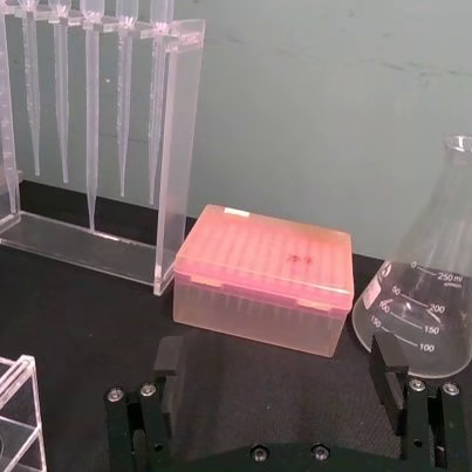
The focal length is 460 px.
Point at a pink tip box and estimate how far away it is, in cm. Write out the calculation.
Position in the image: (265, 291)
Endpoints: (175, 259), (353, 298)
Size in the image = sqrt((353 - 175)^2 + (298 - 259)^2) = 182 px
Real size ≈ 11.7 cm
Depth = focal length * real size / size in the image = 460 * 11.7 / 182 = 29.6 cm
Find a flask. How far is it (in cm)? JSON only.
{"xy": [435, 288], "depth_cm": 29.3}
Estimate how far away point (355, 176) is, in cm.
73.9
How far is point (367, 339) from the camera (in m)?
0.32
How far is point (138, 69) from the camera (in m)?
0.70
